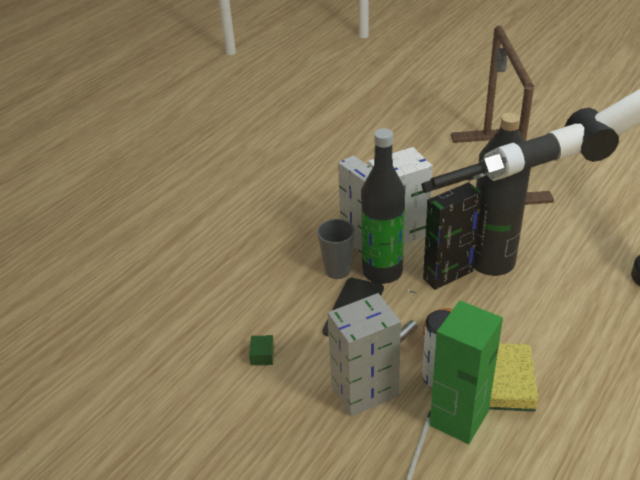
camera-to-block at (261, 350) distance: 128 centimetres
the sponge at (514, 379) to the block at (261, 350) dist: 41 centimetres
sensor-to-box at (451, 235) distance: 134 centimetres
